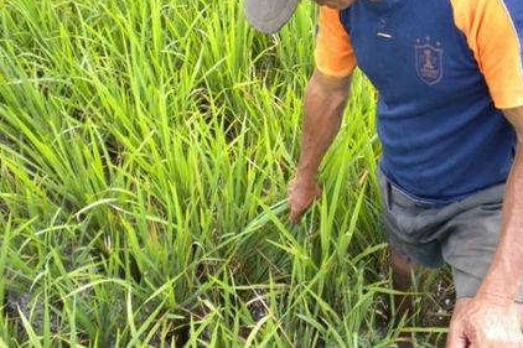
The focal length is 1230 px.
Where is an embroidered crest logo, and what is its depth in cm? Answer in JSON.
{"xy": [429, 61], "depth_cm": 242.6}
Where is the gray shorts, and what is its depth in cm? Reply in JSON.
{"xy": [450, 234], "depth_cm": 279.5}
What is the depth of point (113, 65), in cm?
353.7
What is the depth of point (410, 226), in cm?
285.1
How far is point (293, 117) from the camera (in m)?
3.280
